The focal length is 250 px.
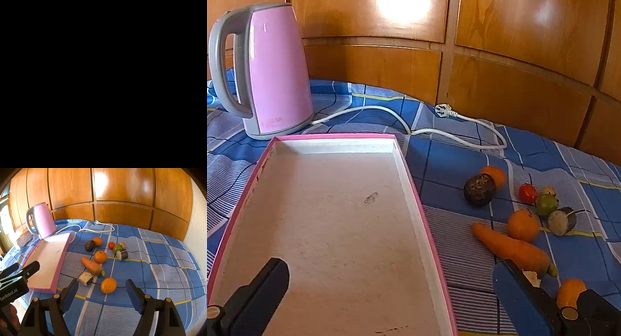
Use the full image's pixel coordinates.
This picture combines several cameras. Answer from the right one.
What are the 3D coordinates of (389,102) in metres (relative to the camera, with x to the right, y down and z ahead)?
(-0.052, -0.146, 0.528)

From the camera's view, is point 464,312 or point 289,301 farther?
point 464,312

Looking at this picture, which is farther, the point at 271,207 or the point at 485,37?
the point at 485,37

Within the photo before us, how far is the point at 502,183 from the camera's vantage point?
32.1 cm

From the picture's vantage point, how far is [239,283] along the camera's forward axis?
153 millimetres

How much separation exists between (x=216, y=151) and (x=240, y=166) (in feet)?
0.325

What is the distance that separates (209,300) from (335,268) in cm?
11.5

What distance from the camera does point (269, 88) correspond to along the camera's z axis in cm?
33.1

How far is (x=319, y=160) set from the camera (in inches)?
12.79

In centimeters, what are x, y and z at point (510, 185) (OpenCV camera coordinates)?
(14.7, 2.4, 35.1)

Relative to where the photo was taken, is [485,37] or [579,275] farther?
[485,37]

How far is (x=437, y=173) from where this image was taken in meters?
0.350

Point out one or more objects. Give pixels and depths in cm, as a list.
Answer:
- pink-rimmed white tray (428, 242): 20.4 cm
- pink kettle (263, 70): 31.0 cm
- carrot (512, 249): 22.3 cm
- dark avocado (479, 190): 29.5 cm

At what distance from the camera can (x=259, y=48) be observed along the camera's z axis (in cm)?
29.0

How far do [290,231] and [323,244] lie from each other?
0.128 feet

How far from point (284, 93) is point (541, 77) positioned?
52.4 centimetres

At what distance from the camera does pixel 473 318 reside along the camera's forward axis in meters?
0.172

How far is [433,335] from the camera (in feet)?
0.509
